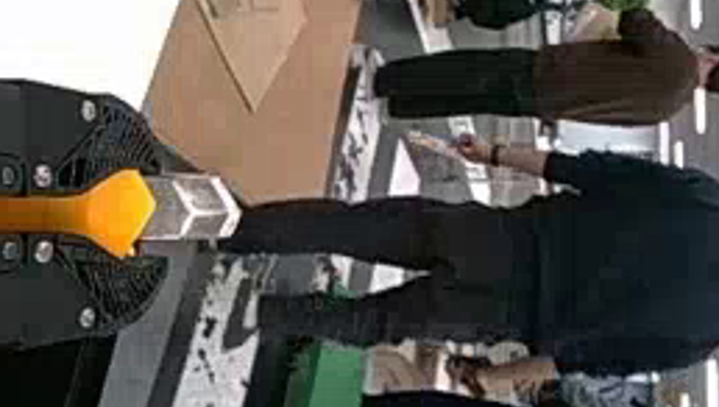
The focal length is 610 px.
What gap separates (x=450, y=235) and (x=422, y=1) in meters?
2.629

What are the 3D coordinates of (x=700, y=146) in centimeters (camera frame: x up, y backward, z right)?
(80.5, -853.0, 479.3)

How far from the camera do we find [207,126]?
1876 mm

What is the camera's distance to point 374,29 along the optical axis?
10.945 feet

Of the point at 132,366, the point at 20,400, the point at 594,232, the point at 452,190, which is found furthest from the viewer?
the point at 452,190

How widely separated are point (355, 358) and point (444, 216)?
41.71 inches

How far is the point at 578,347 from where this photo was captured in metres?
1.862

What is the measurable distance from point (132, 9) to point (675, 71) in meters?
2.842

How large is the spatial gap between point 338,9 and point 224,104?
993 millimetres

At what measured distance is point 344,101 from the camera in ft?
9.784

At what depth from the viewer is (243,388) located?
2.181m

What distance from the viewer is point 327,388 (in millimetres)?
2425

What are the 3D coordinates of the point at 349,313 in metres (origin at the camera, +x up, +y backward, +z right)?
(-0.374, -2.055, -0.034)

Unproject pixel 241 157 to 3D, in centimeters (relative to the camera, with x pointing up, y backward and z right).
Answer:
(15.6, -204.9, -40.2)

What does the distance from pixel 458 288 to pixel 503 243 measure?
0.195 meters

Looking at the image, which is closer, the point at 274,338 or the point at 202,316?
the point at 202,316

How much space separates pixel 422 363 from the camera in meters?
3.764

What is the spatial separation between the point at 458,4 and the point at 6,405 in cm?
464.6

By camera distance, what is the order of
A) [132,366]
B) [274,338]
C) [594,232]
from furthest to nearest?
[274,338] → [594,232] → [132,366]

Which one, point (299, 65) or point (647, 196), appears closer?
point (647, 196)

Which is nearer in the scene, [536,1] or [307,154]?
[307,154]

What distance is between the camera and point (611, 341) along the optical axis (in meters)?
1.822

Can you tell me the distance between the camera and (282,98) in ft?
7.495
